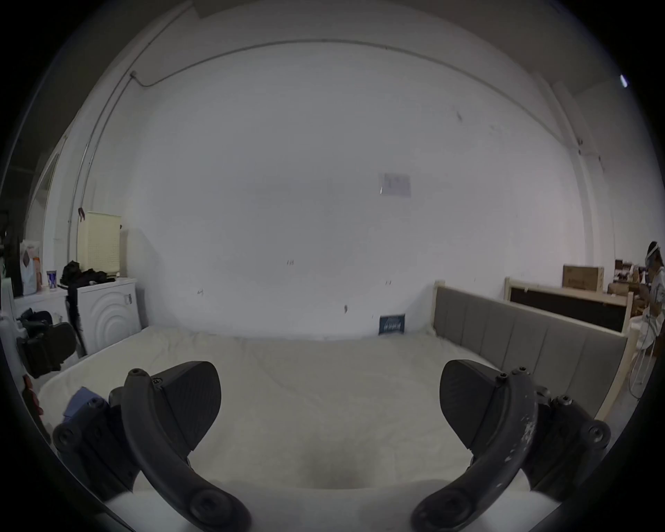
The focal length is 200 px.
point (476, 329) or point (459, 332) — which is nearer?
point (476, 329)

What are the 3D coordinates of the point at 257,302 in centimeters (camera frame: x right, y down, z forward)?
(-47.1, 22.7, 116.2)

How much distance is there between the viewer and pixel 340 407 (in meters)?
0.538

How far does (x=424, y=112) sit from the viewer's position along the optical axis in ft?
3.861

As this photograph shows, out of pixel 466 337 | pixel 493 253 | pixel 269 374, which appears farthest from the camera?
pixel 493 253

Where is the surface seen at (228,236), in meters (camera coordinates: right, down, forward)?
(-0.666, -0.195, 1.136)

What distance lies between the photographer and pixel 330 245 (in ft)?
3.895

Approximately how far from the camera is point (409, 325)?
4.063 ft

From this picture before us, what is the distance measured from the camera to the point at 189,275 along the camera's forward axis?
3.696 ft

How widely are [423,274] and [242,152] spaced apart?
1.487 meters

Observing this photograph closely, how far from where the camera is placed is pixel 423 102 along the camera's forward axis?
1.171 metres

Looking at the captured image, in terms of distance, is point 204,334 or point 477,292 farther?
point 477,292

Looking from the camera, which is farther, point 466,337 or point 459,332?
point 459,332

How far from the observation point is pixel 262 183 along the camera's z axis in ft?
3.722

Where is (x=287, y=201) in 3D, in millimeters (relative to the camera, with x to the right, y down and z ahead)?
(-278, -400, 1154)

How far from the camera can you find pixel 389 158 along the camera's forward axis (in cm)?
118.6

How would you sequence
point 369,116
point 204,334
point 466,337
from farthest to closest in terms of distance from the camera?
point 369,116 → point 204,334 → point 466,337

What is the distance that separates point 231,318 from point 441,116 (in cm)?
227.5

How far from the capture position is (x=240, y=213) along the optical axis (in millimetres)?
1134

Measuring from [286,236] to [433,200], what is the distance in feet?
3.386

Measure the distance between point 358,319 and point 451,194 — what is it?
112.4 cm

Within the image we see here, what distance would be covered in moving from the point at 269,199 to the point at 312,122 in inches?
25.16

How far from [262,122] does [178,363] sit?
155.4 cm
